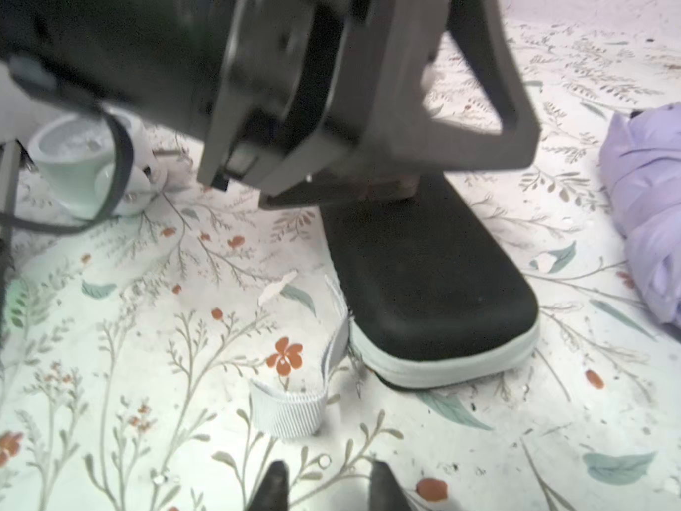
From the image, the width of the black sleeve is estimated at 8 centimeters.
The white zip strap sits 13 centimeters from the camera.
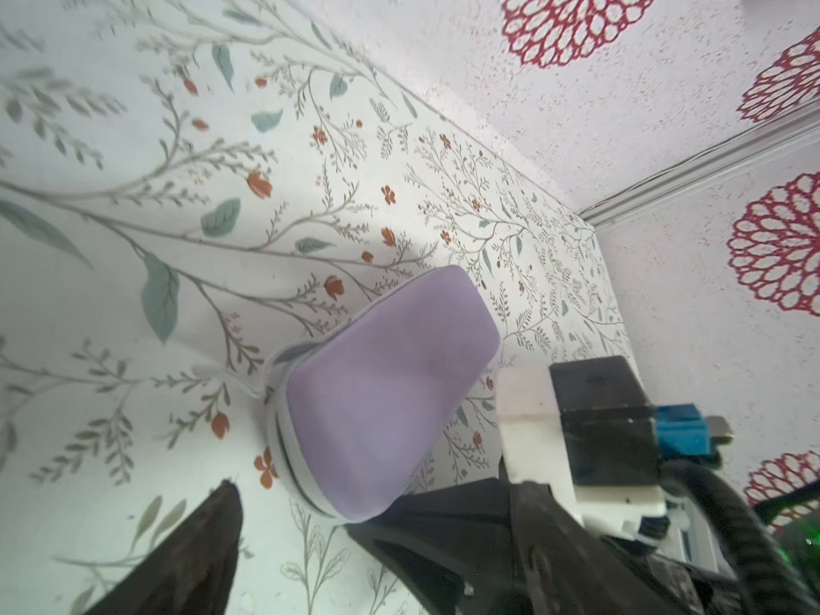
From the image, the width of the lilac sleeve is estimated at 7 centimeters.
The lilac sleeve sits 16 centimeters from the camera.
